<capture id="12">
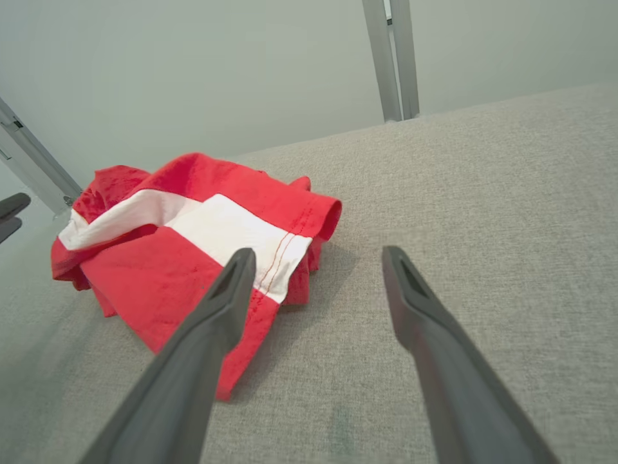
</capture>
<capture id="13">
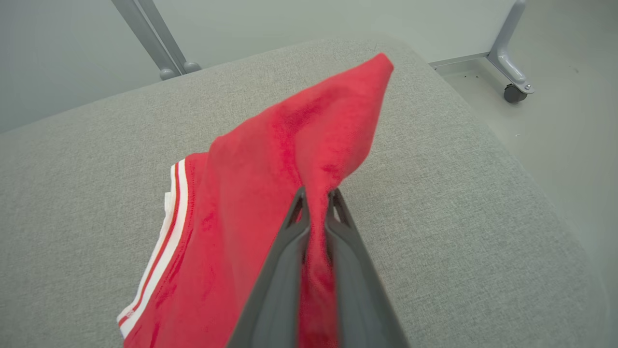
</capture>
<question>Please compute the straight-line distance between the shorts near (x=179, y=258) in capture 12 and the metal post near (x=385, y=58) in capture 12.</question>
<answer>Around 575 millimetres.</answer>
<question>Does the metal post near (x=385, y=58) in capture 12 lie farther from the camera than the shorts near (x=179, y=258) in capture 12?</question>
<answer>Yes.</answer>
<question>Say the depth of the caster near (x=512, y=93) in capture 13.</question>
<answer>Around 773 millimetres.</answer>
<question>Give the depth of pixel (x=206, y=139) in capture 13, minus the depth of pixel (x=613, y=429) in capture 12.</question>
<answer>156 millimetres.</answer>
